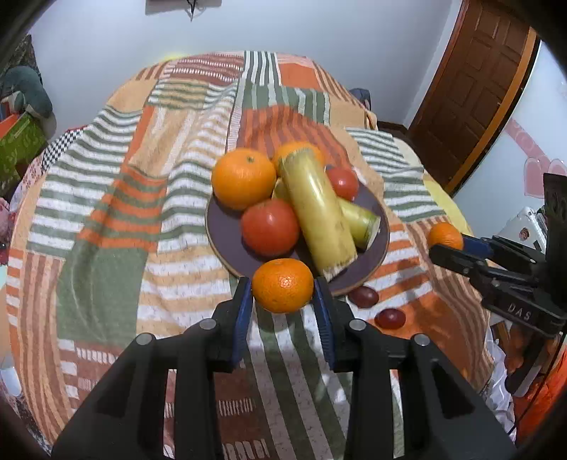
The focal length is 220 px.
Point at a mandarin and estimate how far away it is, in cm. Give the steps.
Location: (282, 285)
Endpoints: (252, 286), (313, 286)
Apparent span = 313 - 252 = 61 px
Real span ~ 3.2 cm
Distance from the camera = focal length * real span / apparent span = 220 * 3.2 / 61 = 11.5 cm
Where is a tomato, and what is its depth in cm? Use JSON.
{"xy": [270, 226], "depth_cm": 17.1}
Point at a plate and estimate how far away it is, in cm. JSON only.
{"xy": [222, 226], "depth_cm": 20.2}
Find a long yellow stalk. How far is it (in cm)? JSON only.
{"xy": [316, 212], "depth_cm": 16.7}
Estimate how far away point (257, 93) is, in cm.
40.2
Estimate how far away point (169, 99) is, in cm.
33.2
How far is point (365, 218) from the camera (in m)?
0.19
